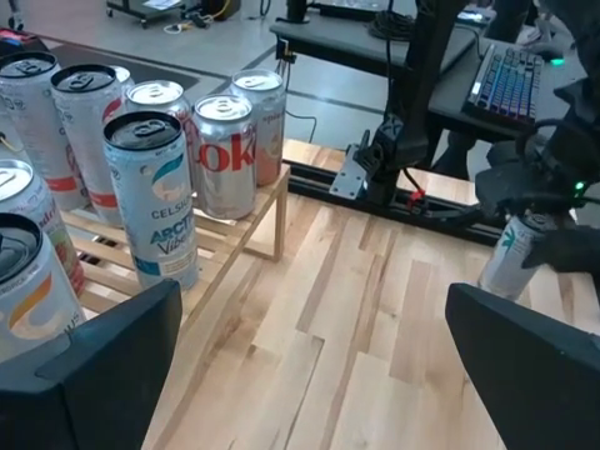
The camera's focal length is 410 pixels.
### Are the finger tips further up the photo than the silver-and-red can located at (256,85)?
No.

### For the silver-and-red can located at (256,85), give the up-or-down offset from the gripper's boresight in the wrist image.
Up: 5.2 cm.

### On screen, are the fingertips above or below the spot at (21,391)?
Above.

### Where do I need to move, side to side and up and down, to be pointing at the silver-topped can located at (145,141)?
Left: 10.1 cm / up: 1.7 cm.

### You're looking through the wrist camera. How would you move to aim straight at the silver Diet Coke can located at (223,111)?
Left: 6.3 cm / up: 2.9 cm.

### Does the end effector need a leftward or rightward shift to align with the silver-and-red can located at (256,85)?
Left.

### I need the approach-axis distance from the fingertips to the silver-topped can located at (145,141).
18.2 cm.

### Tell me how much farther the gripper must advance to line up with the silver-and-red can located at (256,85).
35.5 cm.

